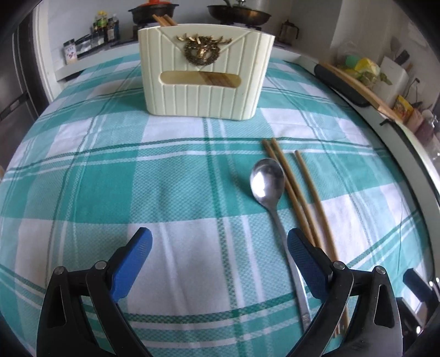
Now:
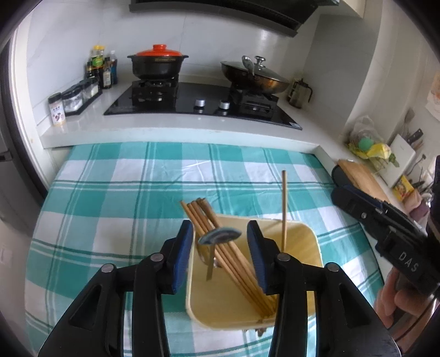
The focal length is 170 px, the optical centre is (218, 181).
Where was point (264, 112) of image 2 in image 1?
hidden
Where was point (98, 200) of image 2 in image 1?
[99, 80]
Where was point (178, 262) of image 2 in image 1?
on the gripper
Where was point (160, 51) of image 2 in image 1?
[154, 2]
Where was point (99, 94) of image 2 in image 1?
[105, 44]
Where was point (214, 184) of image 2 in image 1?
hidden
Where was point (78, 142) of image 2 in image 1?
[87, 66]
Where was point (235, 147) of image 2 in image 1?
hidden
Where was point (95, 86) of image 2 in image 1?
[101, 38]
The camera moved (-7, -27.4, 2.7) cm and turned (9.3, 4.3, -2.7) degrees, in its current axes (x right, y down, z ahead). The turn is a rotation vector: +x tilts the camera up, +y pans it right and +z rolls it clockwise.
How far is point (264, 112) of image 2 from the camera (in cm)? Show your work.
In image 1: hidden, so can't triangulate
Estimated depth: about 64.6 cm
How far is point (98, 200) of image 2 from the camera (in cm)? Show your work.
In image 1: (99, 80)
Lens distortion: too large to triangulate
Estimated depth: about 29.8 cm
